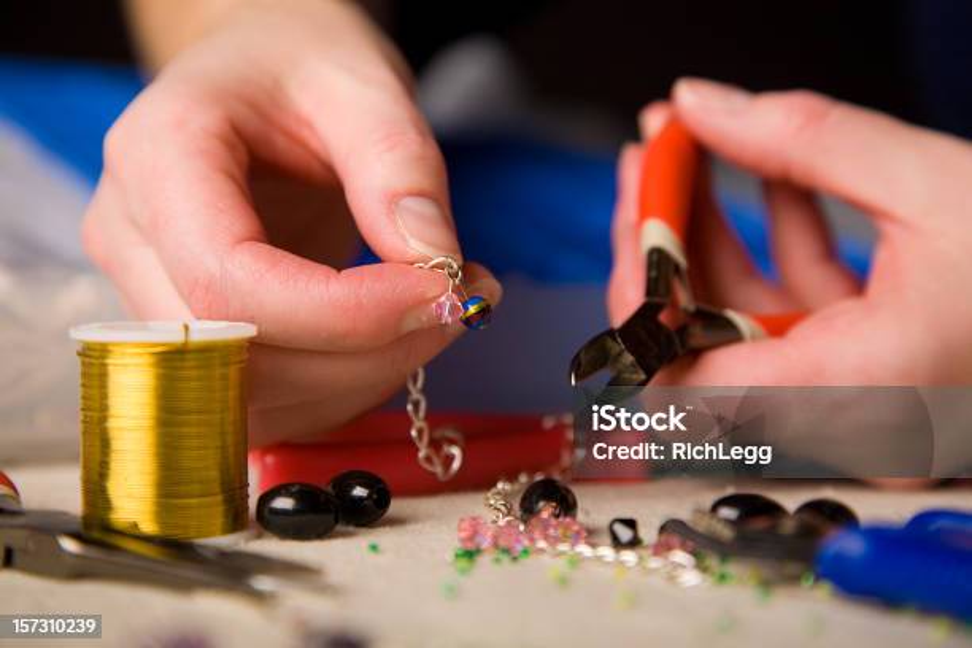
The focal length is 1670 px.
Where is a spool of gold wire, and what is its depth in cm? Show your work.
Position in the image: (164, 428)
Edges: (159, 323), (169, 537)
Apparent span = sqrt((169 - 159)^2 + (537 - 323)^2) = 214 px
Actual span: about 4.9 cm
Depth = focal length * actual span / apparent span = 1670 * 4.9 / 214 = 38.2 cm
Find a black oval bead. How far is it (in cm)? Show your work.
Position in the image: (297, 512)
Edges: (258, 509), (337, 513)
Apparent span = sqrt((337 - 258)^2 + (513 - 509)^2) = 79 px
Actual span: about 1.9 cm
Depth = focal length * actual span / apparent span = 1670 * 1.9 / 79 = 40.2 cm
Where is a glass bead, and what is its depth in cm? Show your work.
Position in the image: (748, 510)
Edges: (712, 505), (785, 515)
Apparent span = sqrt((785 - 712)^2 + (515 - 505)^2) = 74 px
Actual span: about 1.7 cm
Depth = focal length * actual span / apparent span = 1670 * 1.7 / 74 = 38.4 cm
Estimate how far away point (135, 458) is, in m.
0.38
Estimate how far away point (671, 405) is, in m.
0.43
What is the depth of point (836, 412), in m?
0.45
